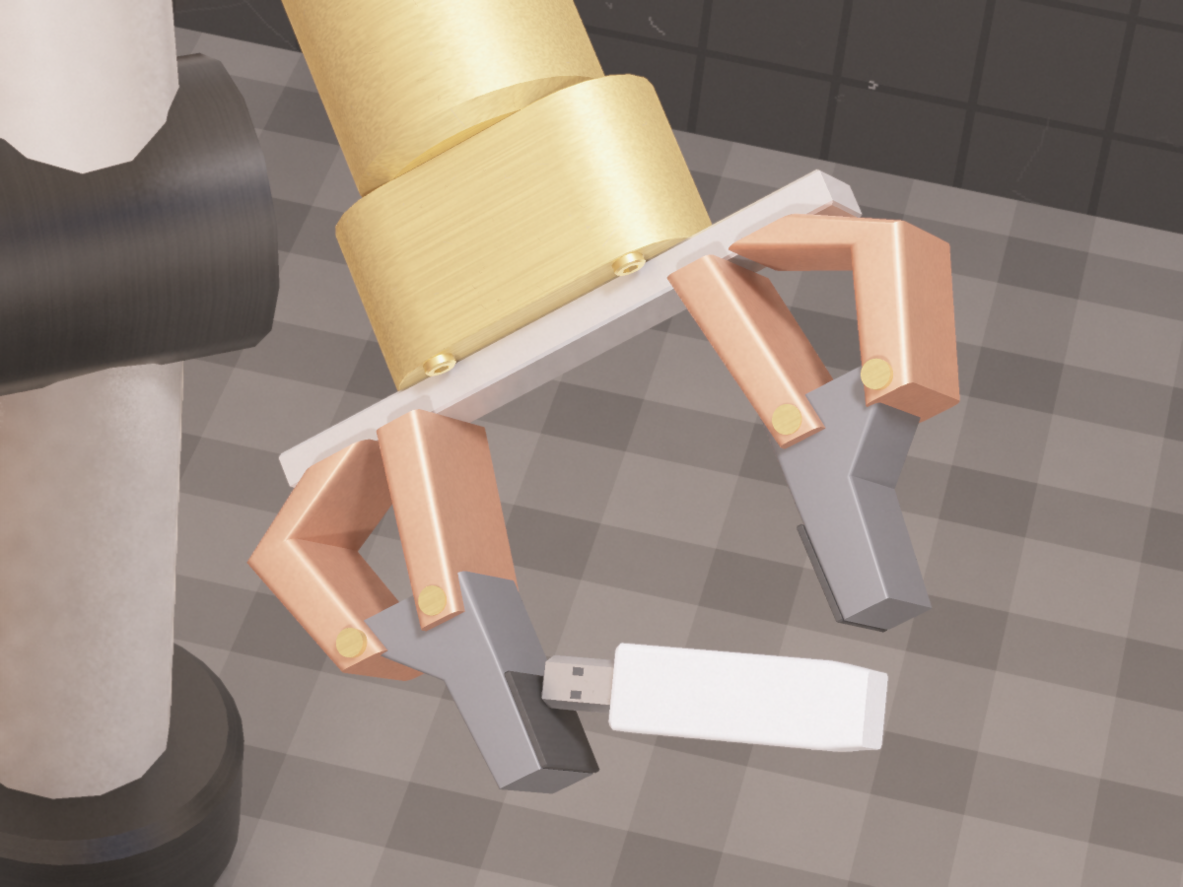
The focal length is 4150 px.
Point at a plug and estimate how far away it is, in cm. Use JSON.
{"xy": [725, 696], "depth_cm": 61.5}
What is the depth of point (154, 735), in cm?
98.8
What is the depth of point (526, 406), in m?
1.166
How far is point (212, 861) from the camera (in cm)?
100.1
